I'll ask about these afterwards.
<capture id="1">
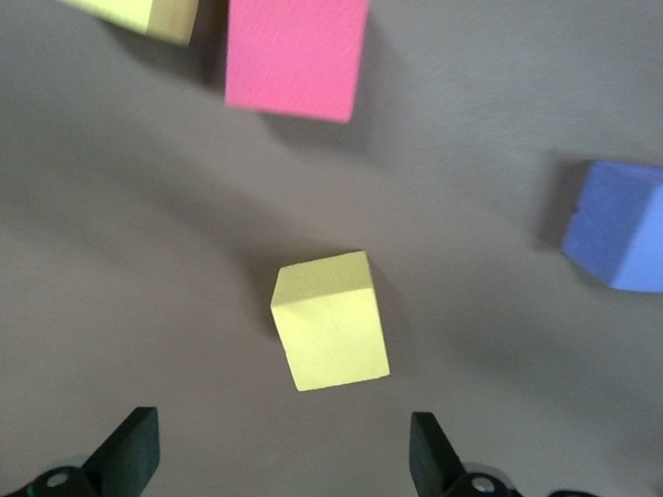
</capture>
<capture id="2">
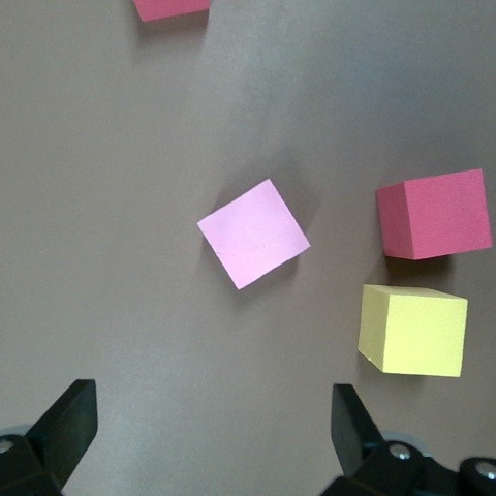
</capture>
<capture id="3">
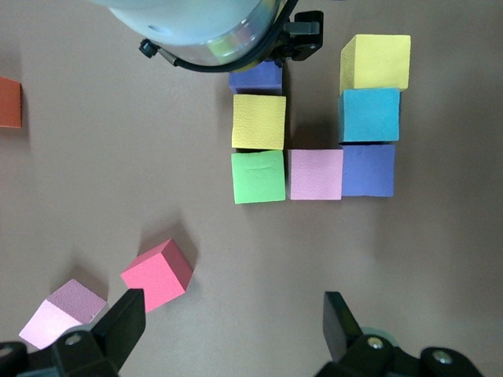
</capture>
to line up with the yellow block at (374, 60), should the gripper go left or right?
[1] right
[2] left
[1] right
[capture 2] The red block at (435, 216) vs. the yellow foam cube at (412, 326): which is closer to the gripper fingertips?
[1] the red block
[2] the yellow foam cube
[2] the yellow foam cube
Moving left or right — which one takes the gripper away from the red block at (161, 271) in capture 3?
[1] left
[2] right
[2] right
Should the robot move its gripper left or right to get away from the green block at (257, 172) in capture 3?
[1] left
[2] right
[1] left
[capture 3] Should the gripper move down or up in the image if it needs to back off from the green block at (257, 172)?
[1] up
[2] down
[2] down
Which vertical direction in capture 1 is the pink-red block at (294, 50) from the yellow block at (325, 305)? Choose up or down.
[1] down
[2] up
[2] up
